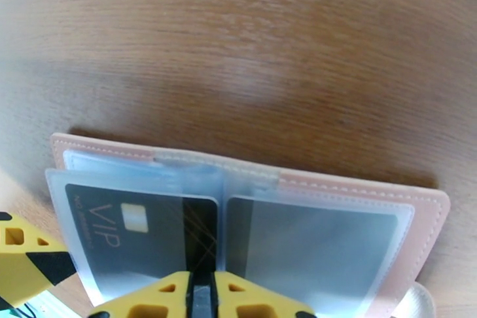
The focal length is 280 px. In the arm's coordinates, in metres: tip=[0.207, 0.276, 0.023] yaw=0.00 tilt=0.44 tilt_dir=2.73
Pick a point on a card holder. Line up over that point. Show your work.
Card holder: pixel (363, 235)
Where the gripper would land: (216, 275)
Error right in the picture ≈ 0.047 m
Error up in the picture ≈ 0.021 m
Picture right, in the arm's axes = (cos(yaw), sin(yaw)) = (cos(0.00), sin(0.00)) = (1.000, 0.000)
Picture up, in the arm's axes = (-sin(yaw), cos(yaw)) = (0.000, 1.000)
Move = error right * picture right + error up * picture up = 0.047 * (1.000, 0.000) + 0.021 * (0.000, 1.000) = (0.047, 0.021) m
Goal = tip + move = (0.207, 0.276) + (0.047, 0.021) = (0.254, 0.297) m
Length of the move = sqrt(0.047^2 + 0.021^2) = 0.051 m
Lined up before the move (within 0.02 m)? 0.051 >= 0.02, so no
